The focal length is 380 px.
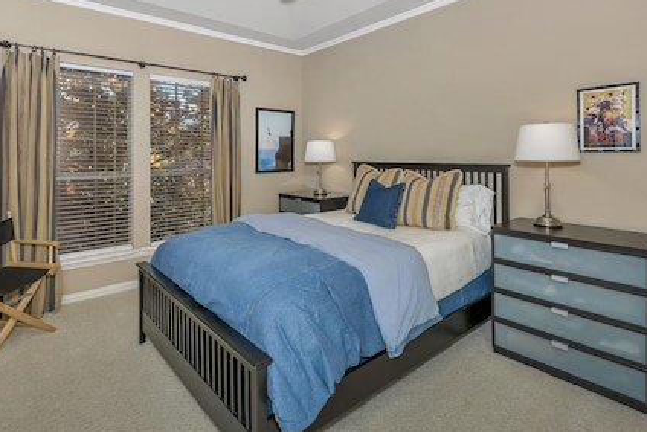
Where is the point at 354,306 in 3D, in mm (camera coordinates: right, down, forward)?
(158, 432, 1937)

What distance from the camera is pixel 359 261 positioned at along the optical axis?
2.10m

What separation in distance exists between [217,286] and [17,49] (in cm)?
294

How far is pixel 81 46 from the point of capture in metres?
3.50

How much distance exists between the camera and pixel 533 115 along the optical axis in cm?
288

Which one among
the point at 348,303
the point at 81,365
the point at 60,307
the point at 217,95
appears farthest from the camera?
the point at 217,95

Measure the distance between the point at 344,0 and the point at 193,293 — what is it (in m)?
3.12

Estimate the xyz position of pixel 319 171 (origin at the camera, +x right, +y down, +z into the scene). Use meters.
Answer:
(-0.04, -0.61, 4.97)

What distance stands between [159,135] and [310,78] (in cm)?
210

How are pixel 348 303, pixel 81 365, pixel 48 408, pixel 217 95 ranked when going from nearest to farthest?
pixel 348 303 < pixel 48 408 < pixel 81 365 < pixel 217 95

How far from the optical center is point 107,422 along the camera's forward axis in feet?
7.09

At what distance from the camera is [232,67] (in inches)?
175

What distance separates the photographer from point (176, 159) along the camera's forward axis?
168 inches

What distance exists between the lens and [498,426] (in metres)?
2.06

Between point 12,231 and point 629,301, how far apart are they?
436cm

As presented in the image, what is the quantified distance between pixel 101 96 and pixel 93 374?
257 centimetres

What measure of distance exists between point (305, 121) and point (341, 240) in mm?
3121

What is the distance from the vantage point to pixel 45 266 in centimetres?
302

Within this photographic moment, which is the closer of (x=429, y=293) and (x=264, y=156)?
(x=429, y=293)

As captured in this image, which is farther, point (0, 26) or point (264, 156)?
point (264, 156)

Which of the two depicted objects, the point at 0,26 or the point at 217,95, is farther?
the point at 217,95

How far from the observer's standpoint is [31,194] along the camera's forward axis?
3330 mm

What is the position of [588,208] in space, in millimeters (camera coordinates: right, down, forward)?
(1904, -66, 2678)
